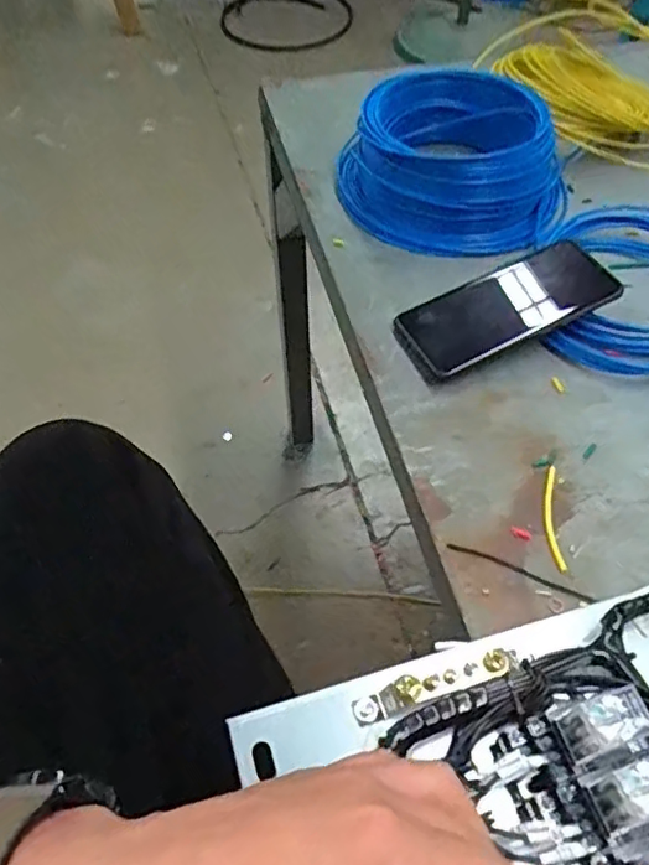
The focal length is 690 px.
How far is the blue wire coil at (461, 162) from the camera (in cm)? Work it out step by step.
Edge pixels: (336, 167), (559, 169)
Real span across the view ≈ 20.3 cm
Apparent span = √((559 - 336)² + (169 - 167)²) = 223 px
Depth = focal length · real span / apparent span = 690 · 20.3 / 223 = 62.8 cm
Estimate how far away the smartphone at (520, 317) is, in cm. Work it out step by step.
Edge pixels: (407, 355), (600, 263)
Real span across the view ≈ 16.9 cm
Apparent span = √((600 - 407)² + (355 - 263)²) = 214 px
Depth = focal length · real span / apparent span = 690 · 16.9 / 214 = 54.5 cm
